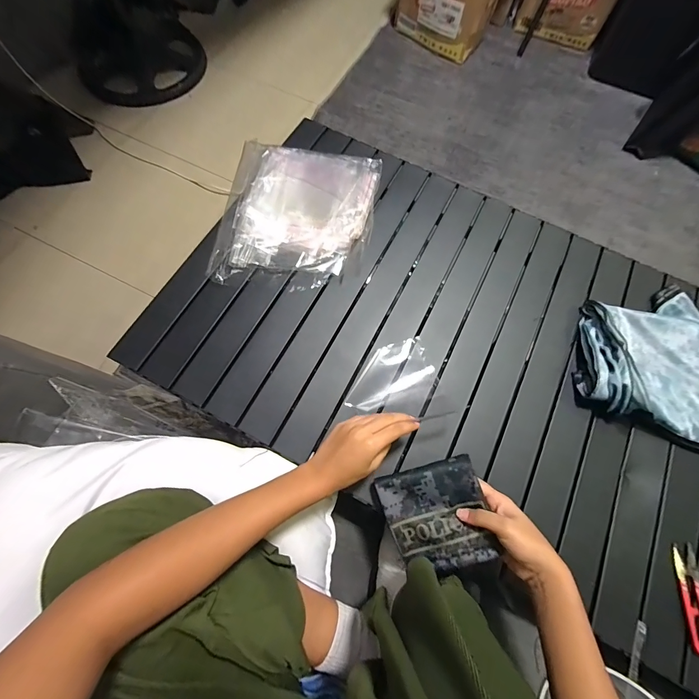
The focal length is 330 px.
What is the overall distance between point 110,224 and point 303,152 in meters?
0.789

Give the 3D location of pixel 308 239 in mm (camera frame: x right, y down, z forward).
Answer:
(-70, -189, 558)

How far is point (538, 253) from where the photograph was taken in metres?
0.594

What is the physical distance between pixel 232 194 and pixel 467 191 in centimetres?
44.3

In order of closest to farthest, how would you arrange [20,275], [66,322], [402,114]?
[66,322] < [20,275] < [402,114]

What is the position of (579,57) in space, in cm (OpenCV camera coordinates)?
(105.7, -134.3, 149.8)

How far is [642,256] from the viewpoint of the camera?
1141 millimetres

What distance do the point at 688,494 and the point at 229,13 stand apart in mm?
2324

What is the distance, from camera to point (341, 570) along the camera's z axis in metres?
0.466

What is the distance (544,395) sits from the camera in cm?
50.6

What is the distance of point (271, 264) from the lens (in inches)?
21.60

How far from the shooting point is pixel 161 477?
0.383 meters

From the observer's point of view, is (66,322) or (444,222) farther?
(66,322)

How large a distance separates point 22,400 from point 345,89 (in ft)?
5.065

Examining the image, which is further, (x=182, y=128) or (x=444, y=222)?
(x=182, y=128)

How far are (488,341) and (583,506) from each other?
264 mm

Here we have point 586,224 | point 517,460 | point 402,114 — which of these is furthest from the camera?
point 402,114

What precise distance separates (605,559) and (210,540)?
502 mm

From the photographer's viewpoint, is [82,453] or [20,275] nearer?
[82,453]

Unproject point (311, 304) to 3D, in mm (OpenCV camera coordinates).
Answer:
(-63, -75, 538)

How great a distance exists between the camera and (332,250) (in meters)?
0.558

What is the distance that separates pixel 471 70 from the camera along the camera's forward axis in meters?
1.388

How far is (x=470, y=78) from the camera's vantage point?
54.43 inches
